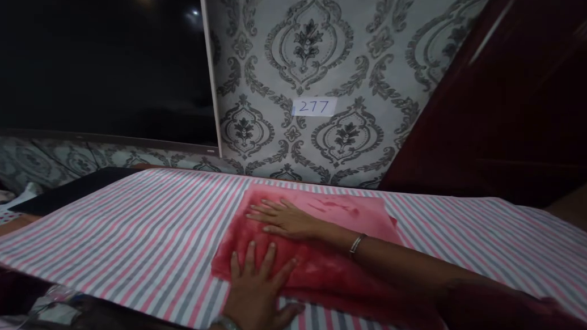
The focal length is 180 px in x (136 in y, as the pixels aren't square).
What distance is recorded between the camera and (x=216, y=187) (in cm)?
60.0

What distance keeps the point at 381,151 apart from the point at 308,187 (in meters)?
0.29

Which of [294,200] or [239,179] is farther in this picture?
[239,179]

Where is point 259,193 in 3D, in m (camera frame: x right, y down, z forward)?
(-0.096, 0.102, 0.491)

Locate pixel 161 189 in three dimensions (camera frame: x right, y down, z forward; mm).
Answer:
(-454, 112, 554)

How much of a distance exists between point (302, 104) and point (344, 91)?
4.78 inches

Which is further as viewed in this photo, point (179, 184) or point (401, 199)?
point (401, 199)

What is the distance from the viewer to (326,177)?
769 mm

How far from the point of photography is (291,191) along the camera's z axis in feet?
1.77

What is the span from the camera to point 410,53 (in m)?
0.52

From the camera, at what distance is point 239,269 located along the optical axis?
328 mm

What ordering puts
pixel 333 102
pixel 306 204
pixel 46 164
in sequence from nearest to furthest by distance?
pixel 306 204
pixel 333 102
pixel 46 164

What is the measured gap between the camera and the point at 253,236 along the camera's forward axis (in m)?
0.39

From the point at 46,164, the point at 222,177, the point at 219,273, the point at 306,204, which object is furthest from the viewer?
the point at 46,164

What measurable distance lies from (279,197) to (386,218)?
0.25m

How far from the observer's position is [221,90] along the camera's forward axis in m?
0.55

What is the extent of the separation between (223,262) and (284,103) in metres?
0.57

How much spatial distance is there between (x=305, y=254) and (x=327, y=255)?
0.04m

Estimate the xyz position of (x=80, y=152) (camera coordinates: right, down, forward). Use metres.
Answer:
(-1.065, -0.083, 0.725)

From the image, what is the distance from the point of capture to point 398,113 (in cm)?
61.4

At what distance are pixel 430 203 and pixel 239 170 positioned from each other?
675 millimetres

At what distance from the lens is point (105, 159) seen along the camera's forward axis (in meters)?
0.74

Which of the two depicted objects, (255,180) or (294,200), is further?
(255,180)
